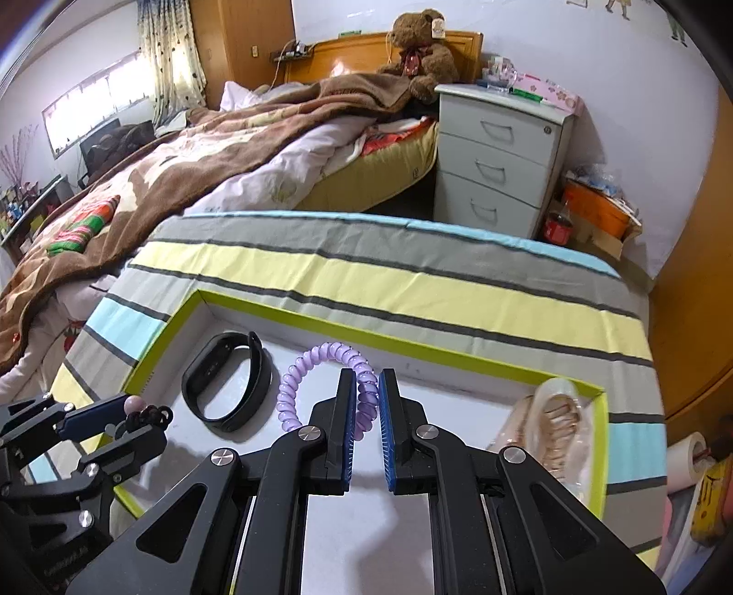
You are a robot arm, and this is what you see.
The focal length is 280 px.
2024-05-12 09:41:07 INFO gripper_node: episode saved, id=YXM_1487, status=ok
Query: distance camera the bed at (220, 151)
Tell me briefly.
Result: The camera is 69.6 centimeters from the bed at (220, 151).
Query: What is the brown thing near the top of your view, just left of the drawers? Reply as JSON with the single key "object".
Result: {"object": "teddy bear"}
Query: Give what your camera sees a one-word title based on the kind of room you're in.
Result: Bedroom
Query: How far away does the grey nightstand at (500, 156) sit from the point where this was shot? Tell me briefly.
Result: It's 67.5 centimeters away.
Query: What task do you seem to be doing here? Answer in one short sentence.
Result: I seem to be picking up or placing small accessories, such as coiled hair ties, in a white tray with a green rim.
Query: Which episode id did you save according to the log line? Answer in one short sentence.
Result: The saved episode id is YXM_1487.
